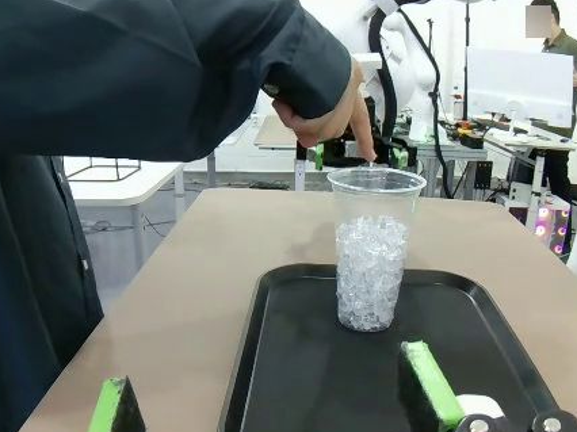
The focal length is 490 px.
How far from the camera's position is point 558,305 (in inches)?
20.71

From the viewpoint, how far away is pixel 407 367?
131 mm

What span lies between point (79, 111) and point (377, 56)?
0.454 metres

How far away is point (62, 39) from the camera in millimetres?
256

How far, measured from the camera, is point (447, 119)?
271.4 centimetres

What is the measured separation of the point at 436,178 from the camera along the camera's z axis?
254.6 cm

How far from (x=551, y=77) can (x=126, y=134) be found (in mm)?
2334

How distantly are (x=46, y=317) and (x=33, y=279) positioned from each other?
0.145 ft

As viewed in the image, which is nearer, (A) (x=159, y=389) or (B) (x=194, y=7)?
(B) (x=194, y=7)

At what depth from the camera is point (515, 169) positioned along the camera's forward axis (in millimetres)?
2723

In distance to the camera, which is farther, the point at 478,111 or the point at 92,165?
the point at 478,111

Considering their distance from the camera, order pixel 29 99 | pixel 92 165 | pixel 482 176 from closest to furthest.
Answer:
pixel 29 99, pixel 92 165, pixel 482 176

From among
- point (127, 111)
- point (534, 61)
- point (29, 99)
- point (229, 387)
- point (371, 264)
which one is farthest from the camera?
point (534, 61)

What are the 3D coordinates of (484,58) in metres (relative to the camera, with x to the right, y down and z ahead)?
(1.029, -0.812, 2.333)

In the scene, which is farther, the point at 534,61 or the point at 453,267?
the point at 534,61

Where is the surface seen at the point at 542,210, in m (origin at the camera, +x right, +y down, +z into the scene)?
(1.436, -0.033, 2.518)

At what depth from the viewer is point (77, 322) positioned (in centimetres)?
47.5

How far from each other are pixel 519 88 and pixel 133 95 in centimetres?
239.8

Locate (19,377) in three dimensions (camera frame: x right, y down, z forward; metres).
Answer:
(-0.240, 0.146, 0.378)

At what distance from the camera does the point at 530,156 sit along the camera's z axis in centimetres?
253.8

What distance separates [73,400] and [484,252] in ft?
1.873

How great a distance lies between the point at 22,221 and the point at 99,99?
7.49 inches

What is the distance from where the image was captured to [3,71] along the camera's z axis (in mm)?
243
